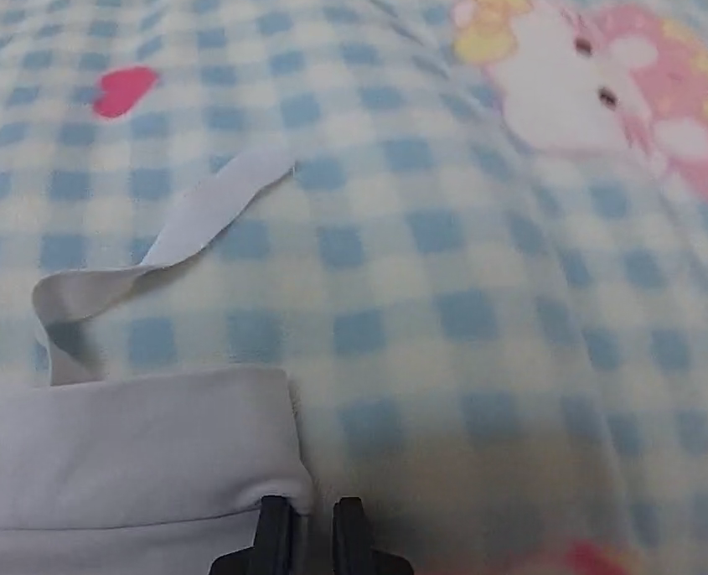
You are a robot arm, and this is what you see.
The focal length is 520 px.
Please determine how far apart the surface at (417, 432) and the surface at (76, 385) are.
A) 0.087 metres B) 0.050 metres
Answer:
A) 0.087 metres
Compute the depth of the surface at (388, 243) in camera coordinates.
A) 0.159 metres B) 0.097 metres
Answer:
A) 0.159 metres
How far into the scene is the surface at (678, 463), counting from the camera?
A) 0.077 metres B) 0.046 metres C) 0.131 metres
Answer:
C) 0.131 metres
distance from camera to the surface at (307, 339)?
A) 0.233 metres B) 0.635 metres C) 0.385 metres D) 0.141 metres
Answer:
D) 0.141 metres
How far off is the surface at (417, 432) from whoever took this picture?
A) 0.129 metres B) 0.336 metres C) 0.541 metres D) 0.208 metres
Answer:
A) 0.129 metres
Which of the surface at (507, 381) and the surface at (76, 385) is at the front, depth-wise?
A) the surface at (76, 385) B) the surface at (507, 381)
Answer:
A) the surface at (76, 385)
